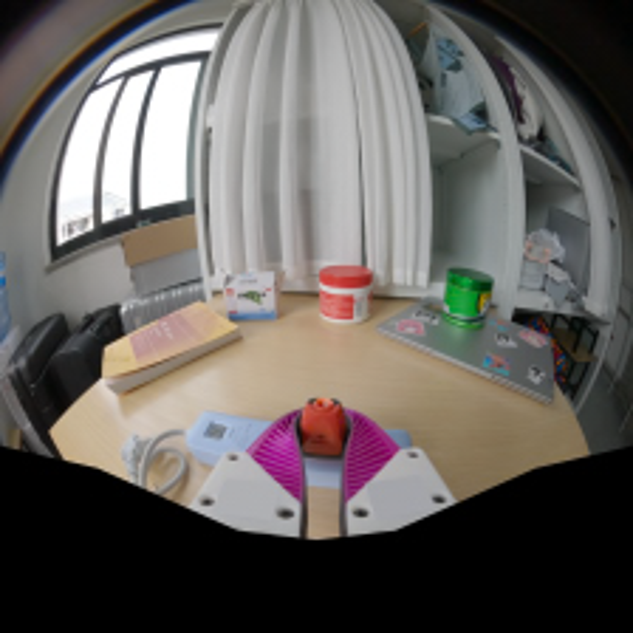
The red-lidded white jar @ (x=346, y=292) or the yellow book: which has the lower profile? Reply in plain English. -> It's the yellow book.
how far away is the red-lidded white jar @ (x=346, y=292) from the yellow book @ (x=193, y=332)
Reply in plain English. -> Somewhere around 268mm.
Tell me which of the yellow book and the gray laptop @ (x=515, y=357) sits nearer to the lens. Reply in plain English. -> Looks like the gray laptop.
